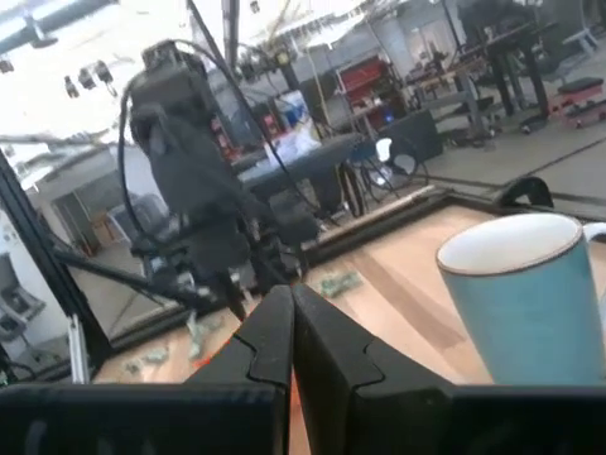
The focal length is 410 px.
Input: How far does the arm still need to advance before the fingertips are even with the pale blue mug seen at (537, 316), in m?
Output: Around 0.133 m forward.
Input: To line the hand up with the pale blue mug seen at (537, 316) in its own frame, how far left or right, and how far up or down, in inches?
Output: Move the gripper 6.9 in to the right and 3.5 in down.
